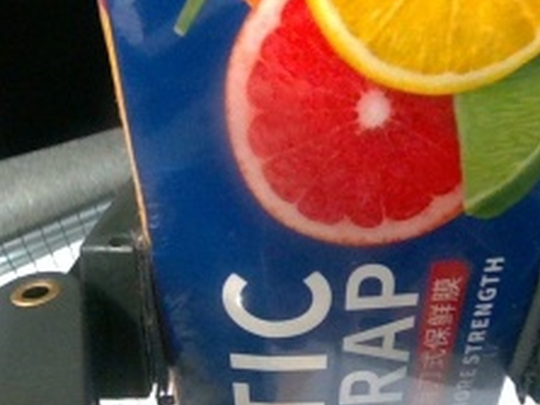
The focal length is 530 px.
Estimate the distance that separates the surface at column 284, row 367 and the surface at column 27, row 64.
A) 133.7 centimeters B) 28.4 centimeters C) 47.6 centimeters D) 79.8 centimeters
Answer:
A
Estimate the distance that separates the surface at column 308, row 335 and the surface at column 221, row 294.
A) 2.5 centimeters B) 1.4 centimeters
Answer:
B
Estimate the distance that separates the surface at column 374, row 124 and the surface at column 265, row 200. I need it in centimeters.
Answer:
1.5 centimeters
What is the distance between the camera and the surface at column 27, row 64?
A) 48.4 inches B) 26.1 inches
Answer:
A
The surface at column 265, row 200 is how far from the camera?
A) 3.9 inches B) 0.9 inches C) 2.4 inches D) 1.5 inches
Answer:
C
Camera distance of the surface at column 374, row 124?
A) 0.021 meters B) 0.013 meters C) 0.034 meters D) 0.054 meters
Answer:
D
